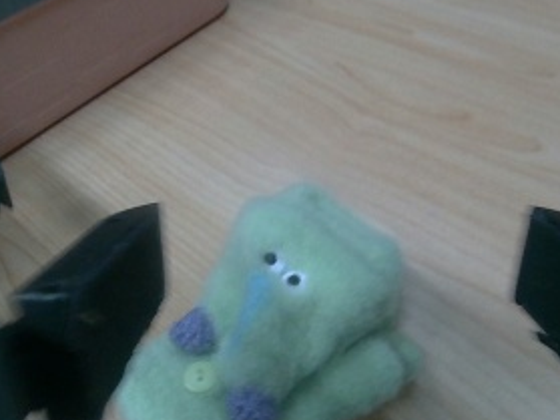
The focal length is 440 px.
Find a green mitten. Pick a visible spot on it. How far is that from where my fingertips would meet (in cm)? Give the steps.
Where the fingertips would meet: at (330, 234), depth ≈ 11.2 cm
Green mitten: at (284, 358), depth ≈ 14.1 cm
Forward = object depth - fingertip depth = 14.1 - 11.2 = 2.9 cm
Right of the fingertips ≈ -1.3 cm
Down from the fingertips ≈ 4.2 cm
Total distance = √(forward² + right² + down²) = √(2.9² + (-1.3)² + 4.2²) = 5.3 cm
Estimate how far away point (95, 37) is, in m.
0.28
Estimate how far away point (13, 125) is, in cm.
27.0
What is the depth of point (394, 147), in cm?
24.7
